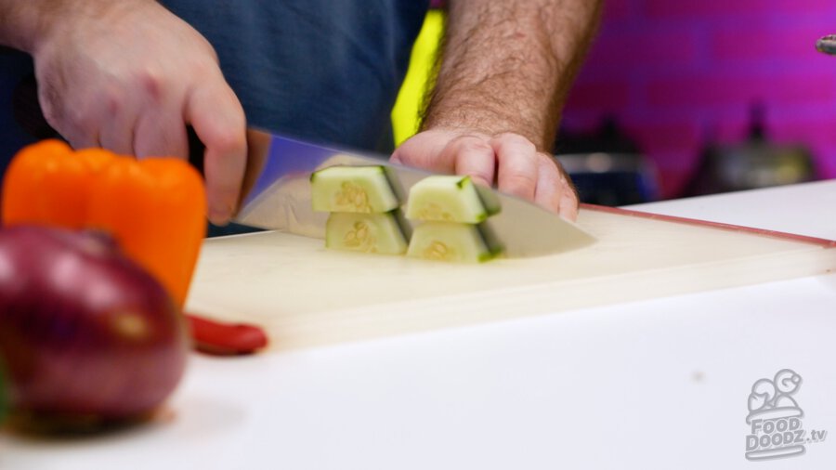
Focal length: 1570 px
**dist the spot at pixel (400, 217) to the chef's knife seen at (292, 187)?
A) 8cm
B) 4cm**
A

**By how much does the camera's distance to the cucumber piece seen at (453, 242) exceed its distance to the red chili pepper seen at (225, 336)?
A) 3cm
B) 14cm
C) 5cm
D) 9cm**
B

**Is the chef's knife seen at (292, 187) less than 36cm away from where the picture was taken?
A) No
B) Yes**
A

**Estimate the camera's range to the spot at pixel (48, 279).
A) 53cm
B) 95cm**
A

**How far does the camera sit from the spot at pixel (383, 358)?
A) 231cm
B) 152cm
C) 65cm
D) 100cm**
C

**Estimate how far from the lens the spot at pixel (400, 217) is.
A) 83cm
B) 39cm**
A

